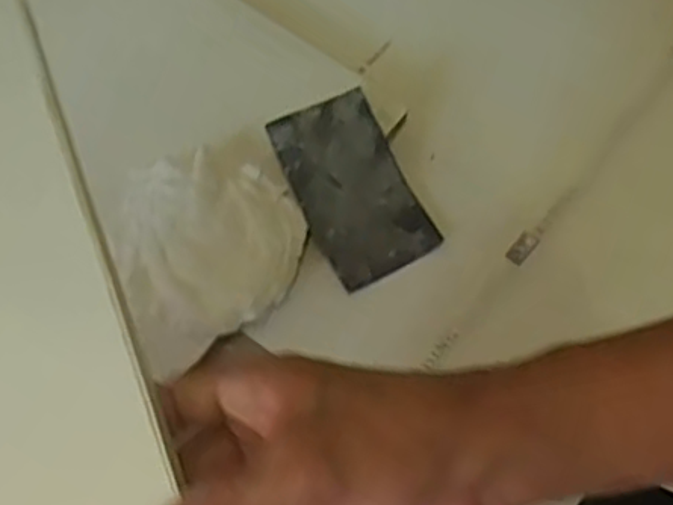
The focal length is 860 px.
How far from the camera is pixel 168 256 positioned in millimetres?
823

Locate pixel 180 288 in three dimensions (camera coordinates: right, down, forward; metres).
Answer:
(-0.145, 0.033, 0.808)

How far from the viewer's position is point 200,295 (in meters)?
0.805

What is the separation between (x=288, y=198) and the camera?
33.81 inches

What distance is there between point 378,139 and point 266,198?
0.133 metres

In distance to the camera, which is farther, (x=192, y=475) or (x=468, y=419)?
(x=192, y=475)

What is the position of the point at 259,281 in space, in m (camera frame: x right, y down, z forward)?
(-0.073, 0.028, 0.816)

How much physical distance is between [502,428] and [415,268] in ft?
1.871

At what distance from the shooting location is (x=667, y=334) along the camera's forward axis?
33.1 cm

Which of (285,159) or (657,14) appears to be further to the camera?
(657,14)

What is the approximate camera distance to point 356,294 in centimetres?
84.2

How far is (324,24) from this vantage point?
968 millimetres

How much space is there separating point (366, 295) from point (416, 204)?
11.5 centimetres

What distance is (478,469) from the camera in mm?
294

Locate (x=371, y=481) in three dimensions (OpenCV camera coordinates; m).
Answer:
(0.012, 0.077, 0.286)

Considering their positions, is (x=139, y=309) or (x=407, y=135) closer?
(x=139, y=309)

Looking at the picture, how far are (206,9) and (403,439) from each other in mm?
791

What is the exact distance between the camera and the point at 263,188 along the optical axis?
2.827 feet

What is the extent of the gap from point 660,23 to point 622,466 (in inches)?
30.93

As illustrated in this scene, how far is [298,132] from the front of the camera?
85.2 cm

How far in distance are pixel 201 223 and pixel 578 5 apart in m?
0.502

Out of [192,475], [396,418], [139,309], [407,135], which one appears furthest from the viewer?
[407,135]

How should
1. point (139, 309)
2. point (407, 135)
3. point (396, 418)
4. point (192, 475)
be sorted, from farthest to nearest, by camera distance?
point (407, 135) → point (139, 309) → point (192, 475) → point (396, 418)
